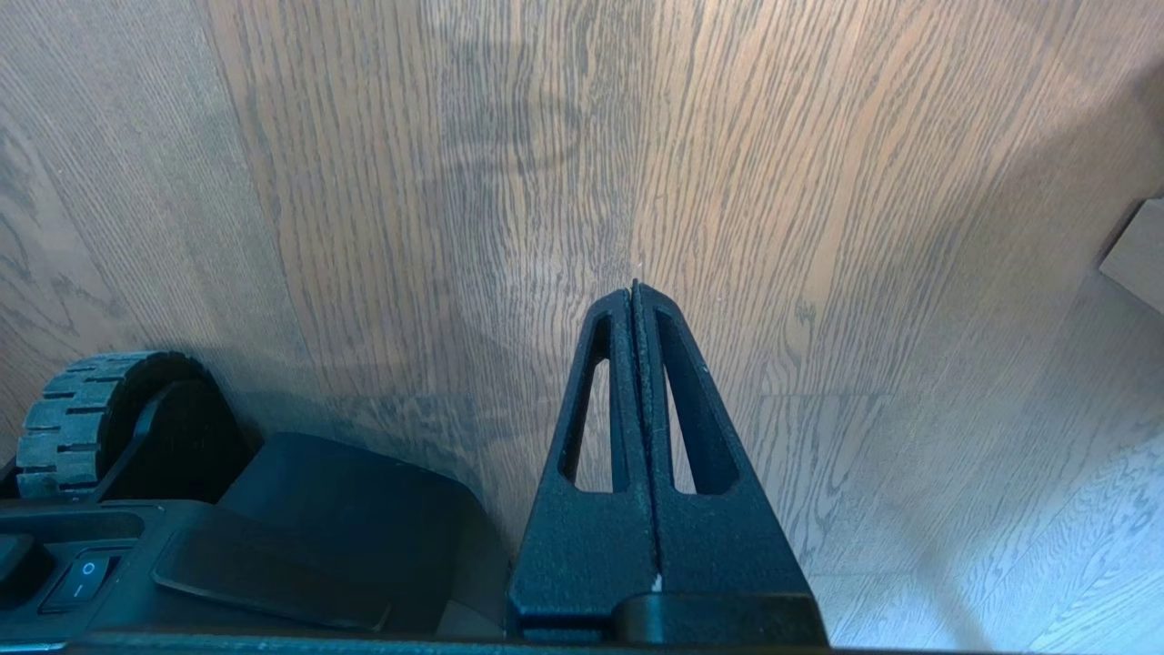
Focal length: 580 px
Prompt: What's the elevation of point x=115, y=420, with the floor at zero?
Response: 94 millimetres

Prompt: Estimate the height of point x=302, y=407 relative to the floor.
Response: 0 millimetres

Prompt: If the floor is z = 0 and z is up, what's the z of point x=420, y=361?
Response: 0 millimetres

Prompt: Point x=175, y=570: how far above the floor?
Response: 195 millimetres

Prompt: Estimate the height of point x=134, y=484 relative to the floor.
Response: 117 millimetres

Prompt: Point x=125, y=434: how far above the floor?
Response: 94 millimetres

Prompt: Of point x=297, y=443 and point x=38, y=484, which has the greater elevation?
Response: point x=38, y=484

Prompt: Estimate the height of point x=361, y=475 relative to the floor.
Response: 42 millimetres

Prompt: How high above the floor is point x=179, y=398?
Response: 46 millimetres

